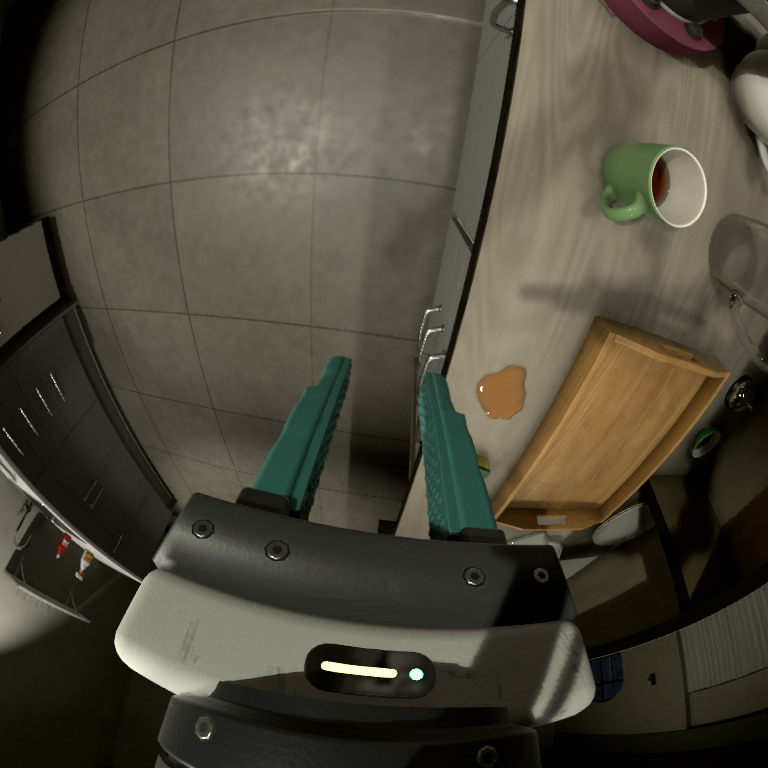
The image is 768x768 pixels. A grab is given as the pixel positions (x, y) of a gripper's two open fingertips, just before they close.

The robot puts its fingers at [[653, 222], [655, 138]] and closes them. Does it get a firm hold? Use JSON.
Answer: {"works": true}

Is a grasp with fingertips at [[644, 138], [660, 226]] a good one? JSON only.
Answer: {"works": true}

